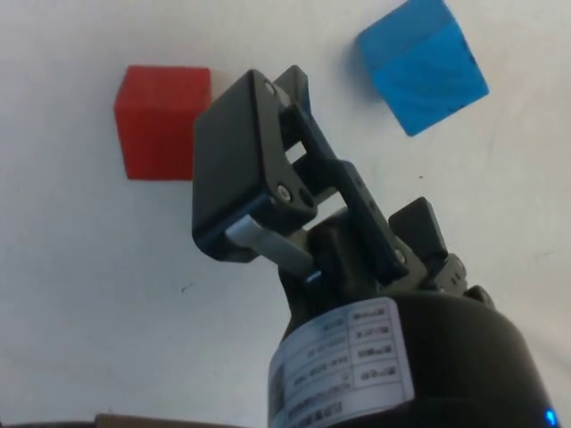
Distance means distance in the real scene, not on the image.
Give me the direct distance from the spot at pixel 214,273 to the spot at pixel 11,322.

Approximately 19.0 centimetres

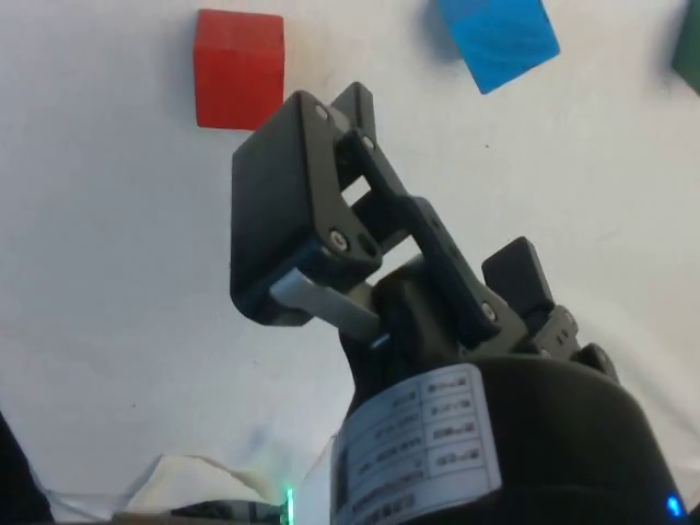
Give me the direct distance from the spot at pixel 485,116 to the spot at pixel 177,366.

Approximately 35.2 centimetres

